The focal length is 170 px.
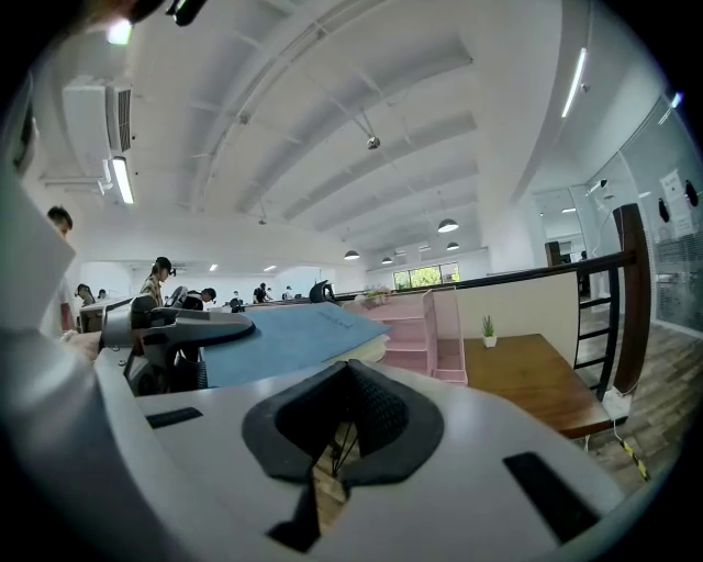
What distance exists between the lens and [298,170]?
10.026 feet

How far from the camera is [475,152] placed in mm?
2620

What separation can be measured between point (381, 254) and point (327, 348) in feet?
20.402

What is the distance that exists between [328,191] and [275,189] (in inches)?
51.45

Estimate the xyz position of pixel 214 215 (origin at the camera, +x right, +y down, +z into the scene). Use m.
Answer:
(-3.618, -1.623, 3.502)

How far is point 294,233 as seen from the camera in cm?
533.4

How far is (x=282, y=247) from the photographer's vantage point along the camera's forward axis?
5104 mm

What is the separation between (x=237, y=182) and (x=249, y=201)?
0.793 m

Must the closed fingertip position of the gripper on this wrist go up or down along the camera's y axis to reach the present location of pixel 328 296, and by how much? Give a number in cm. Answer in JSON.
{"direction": "down", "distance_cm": 9.0}

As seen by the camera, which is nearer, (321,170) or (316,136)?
(316,136)

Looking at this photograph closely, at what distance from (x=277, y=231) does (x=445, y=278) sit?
6053 mm

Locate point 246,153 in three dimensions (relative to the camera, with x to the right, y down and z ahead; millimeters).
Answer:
(-1838, -2171, 2208)

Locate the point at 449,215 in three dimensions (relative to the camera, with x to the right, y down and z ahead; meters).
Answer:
(3.297, -2.064, 4.917)

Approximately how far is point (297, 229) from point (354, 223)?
6.344 feet

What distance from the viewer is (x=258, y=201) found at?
11.922 ft

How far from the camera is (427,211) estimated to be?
4.844 meters

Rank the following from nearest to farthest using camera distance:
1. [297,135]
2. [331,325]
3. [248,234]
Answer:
[331,325], [297,135], [248,234]

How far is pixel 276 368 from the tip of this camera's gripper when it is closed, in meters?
0.060

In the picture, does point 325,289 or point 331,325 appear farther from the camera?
point 325,289

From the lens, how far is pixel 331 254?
234.55 inches

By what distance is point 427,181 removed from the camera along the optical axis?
3745mm

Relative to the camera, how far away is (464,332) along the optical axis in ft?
2.337

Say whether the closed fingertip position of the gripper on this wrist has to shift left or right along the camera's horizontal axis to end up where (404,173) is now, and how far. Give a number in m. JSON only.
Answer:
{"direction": "right", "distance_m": 1.269}

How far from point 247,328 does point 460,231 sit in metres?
6.801

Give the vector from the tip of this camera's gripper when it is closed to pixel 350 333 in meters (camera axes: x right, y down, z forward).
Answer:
(0.006, 0.014, 0.084)

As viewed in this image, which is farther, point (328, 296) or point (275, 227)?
point (275, 227)

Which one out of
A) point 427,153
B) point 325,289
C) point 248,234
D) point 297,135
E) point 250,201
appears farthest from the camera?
point 248,234
